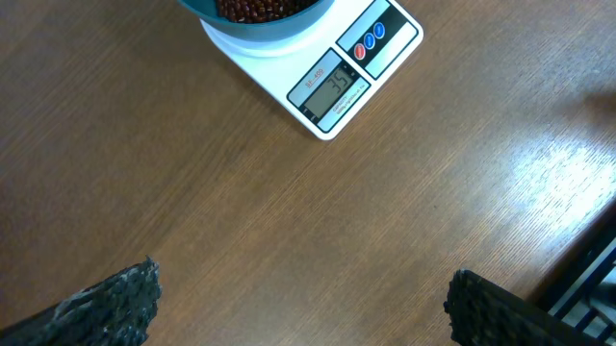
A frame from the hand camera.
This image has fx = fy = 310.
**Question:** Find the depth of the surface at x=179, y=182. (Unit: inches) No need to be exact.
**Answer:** 13 in

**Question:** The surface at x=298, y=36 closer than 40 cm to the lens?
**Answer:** yes

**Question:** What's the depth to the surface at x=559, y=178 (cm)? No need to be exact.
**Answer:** 31 cm

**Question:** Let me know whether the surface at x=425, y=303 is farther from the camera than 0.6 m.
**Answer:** no

